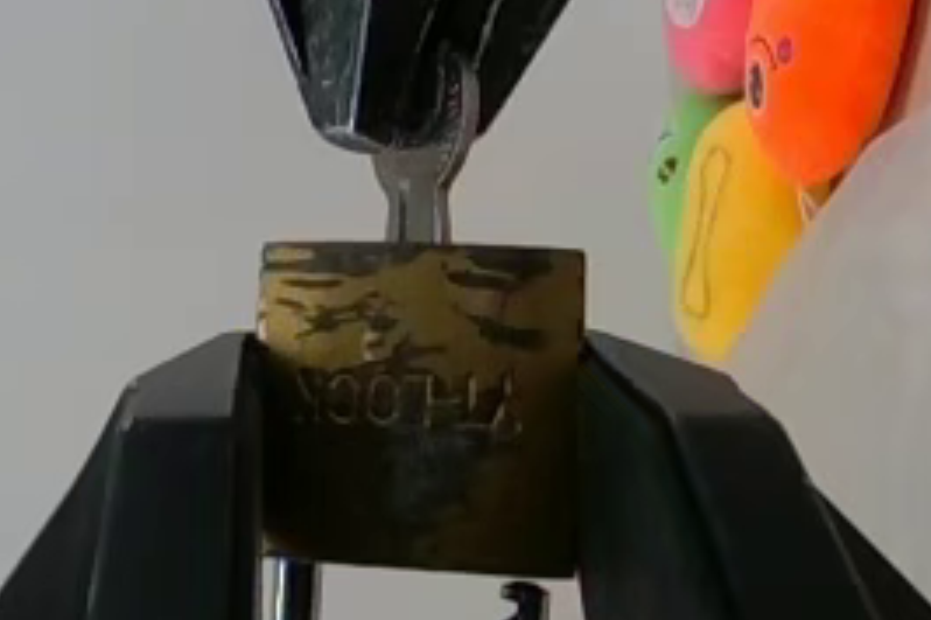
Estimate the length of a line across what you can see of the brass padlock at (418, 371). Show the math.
Physical span ≈ 2.3 cm
Edge pixels: (410, 566), (424, 248)
Span in pixels = sqrt((424 - 410)^2 + (566 - 248)^2) = 318 px
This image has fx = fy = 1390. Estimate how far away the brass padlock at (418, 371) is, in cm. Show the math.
Depth = focal length * physical span / span in pixels = 1390 * 2.3 / 318 = 10.1 cm
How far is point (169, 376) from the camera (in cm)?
9.5
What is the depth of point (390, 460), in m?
0.101
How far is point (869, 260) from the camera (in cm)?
32.3
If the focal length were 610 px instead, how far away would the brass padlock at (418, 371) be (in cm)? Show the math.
Depth = focal length * physical span / span in pixels = 610 * 2.3 / 318 = 4.4 cm
